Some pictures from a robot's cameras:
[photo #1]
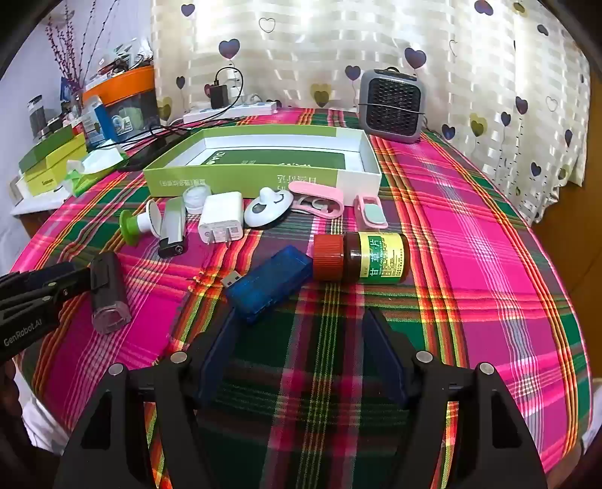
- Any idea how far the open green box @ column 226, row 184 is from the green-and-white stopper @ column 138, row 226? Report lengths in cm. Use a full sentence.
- The distance of the open green box @ column 226, row 184 from the green-and-white stopper @ column 138, row 226 is about 8.8 cm.
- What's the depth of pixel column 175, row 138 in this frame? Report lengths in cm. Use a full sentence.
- Relative to the camera, pixel column 175, row 138 sits at a depth of 36.7 cm.
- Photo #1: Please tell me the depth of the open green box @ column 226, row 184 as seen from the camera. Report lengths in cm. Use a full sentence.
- The open green box @ column 226, row 184 sits 19.8 cm from the camera.
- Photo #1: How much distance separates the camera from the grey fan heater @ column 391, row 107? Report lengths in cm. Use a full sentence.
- Looking through the camera, the grey fan heater @ column 391, row 107 is about 31.4 cm away.
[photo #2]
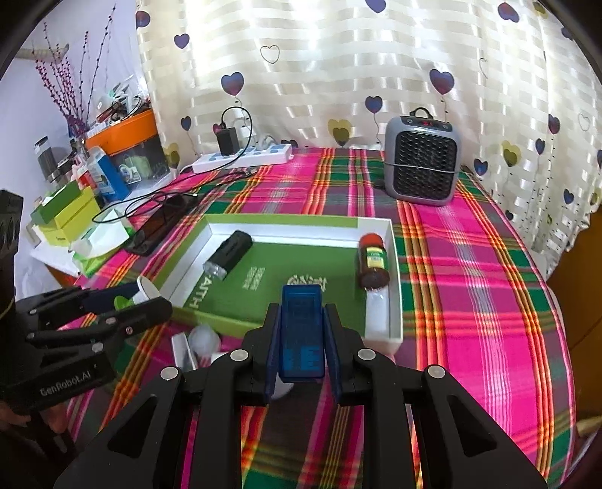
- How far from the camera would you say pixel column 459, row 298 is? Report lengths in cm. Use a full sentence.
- From the lens, pixel column 459, row 298 is about 19.3 cm away.
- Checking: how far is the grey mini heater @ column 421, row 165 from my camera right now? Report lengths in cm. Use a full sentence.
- The grey mini heater @ column 421, row 165 is at a depth of 27.6 cm.
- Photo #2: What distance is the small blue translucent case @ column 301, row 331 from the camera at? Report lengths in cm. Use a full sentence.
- Looking through the camera, the small blue translucent case @ column 301, row 331 is about 11.1 cm away.
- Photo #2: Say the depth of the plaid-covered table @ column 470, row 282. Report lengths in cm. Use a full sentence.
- Measured from the camera, the plaid-covered table @ column 470, row 282 is 20.3 cm away.
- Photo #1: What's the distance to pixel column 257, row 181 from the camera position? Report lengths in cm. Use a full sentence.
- As far as I can tell, pixel column 257, row 181 is 19.2 cm from the camera.
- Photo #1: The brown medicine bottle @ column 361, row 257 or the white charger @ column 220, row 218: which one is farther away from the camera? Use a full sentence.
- Looking at the brown medicine bottle @ column 361, row 257 and the white charger @ column 220, row 218, the one further back is the white charger.
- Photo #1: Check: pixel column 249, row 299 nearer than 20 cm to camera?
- yes
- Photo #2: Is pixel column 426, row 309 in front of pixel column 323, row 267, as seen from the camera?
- yes
